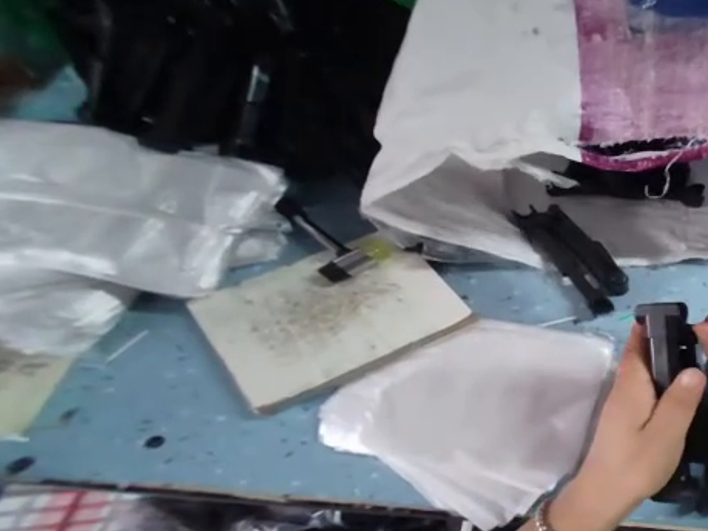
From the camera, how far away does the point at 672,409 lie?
0.764ft

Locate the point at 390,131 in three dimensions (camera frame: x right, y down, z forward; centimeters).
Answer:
(2.5, -13.7, 44.8)

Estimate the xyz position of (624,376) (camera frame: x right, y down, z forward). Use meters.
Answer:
(0.143, 0.088, 0.273)

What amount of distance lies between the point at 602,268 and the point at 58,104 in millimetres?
616

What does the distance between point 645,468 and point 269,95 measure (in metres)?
0.56

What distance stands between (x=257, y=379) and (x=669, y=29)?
0.49 m

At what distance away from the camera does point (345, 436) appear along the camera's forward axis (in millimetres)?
471

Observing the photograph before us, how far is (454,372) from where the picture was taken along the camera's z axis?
0.45 metres

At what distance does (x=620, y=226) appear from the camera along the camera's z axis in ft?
1.59

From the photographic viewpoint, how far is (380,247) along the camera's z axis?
54.1 centimetres

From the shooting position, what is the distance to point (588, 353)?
1.343ft

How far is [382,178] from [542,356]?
22.9cm

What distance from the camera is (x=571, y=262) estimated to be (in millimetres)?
461

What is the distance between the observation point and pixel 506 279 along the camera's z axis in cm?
50.2

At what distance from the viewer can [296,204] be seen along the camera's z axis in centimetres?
61.8

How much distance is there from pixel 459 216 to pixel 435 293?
99 mm

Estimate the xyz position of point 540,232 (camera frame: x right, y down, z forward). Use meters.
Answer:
(0.156, -0.051, 0.489)
